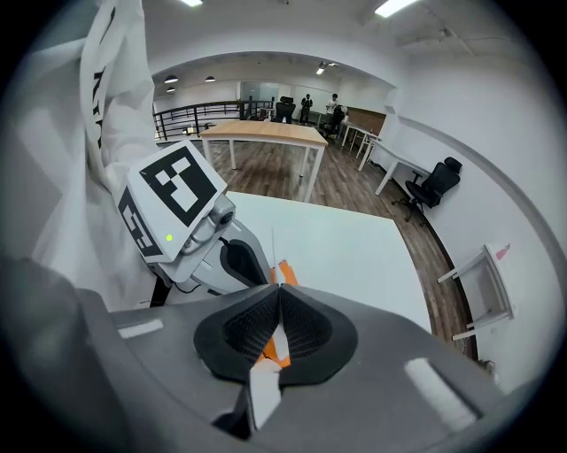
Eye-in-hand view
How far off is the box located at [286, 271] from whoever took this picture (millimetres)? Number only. 190
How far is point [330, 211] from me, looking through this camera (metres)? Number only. 0.41
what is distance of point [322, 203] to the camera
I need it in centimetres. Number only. 156
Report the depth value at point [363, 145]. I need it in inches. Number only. 128
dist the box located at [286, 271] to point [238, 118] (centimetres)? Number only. 410
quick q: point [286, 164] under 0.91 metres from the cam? no
